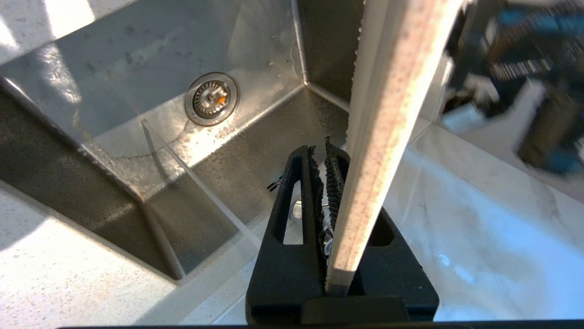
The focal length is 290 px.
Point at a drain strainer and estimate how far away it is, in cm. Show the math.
Location: (211, 98)
Endpoints: (191, 119), (232, 78)
Apparent span = sqrt((232 - 191)^2 + (119 - 78)^2) = 58 px
True span ≈ 11.8 cm
Depth = focal length * true span / apparent span = 290 * 11.8 / 58 = 59.0 cm
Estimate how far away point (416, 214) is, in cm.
66.3
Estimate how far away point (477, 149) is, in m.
0.756
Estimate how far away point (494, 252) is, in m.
0.602
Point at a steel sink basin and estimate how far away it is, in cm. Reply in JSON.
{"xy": [106, 79], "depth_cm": 45.4}
